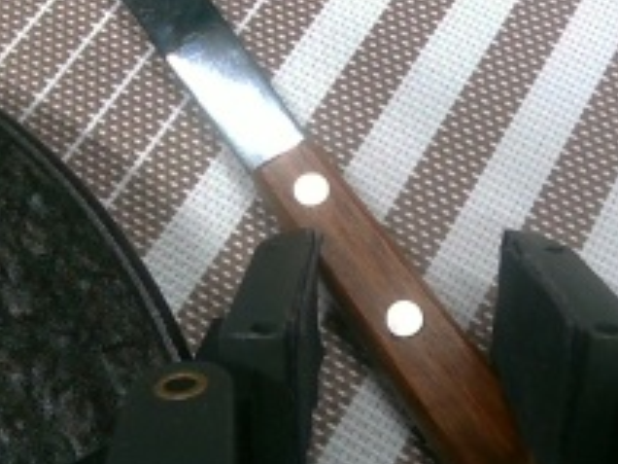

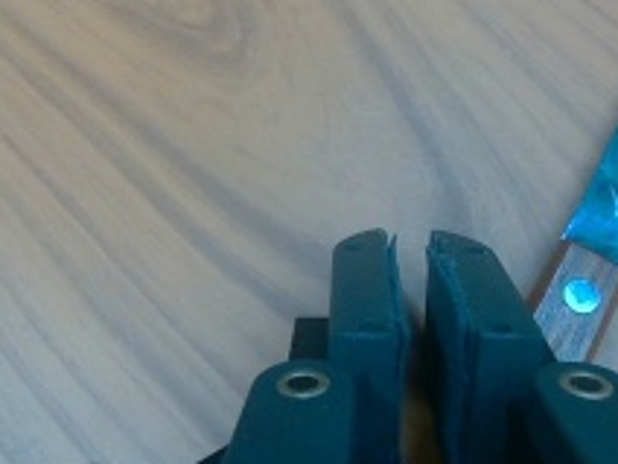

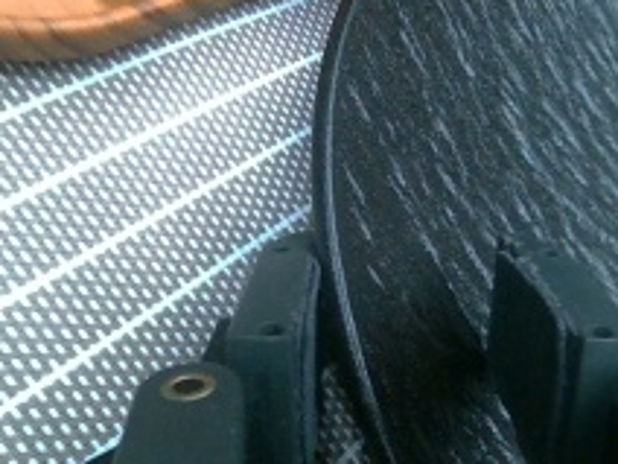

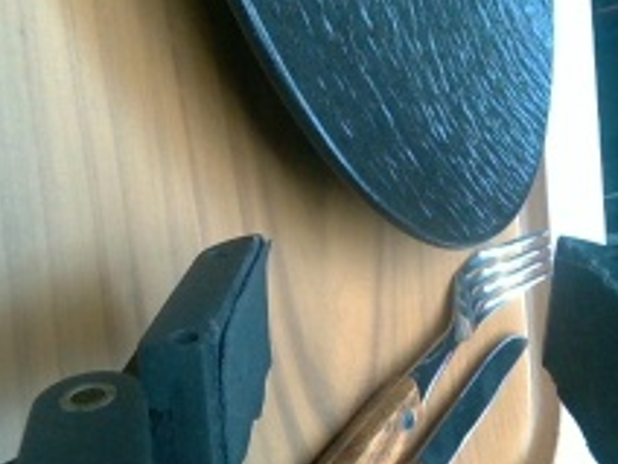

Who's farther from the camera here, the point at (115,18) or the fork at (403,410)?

The fork at (403,410).

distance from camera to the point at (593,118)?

0.409 meters.

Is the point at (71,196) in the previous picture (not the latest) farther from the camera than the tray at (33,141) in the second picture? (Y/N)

N.

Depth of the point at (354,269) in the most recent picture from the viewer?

0.167 meters.

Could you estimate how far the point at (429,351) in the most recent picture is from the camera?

0.188 meters.

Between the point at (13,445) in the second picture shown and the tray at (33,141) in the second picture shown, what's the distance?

0.057 meters.

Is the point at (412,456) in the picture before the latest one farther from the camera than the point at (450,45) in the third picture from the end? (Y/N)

N.

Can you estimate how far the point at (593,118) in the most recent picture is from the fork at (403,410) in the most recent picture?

0.322 meters.

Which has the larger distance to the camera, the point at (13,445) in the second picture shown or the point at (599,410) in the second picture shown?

The point at (13,445) in the second picture shown.

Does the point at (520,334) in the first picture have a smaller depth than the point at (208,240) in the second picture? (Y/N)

Y.

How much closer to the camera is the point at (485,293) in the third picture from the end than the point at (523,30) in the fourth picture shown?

0.158 meters.

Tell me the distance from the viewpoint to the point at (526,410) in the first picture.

0.080 meters.

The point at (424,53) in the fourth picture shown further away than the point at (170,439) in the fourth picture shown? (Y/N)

Y.

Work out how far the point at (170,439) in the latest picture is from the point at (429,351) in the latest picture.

0.127 meters.

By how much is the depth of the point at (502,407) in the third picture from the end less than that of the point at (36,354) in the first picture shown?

0.023 meters.

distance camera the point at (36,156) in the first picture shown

0.100 meters.

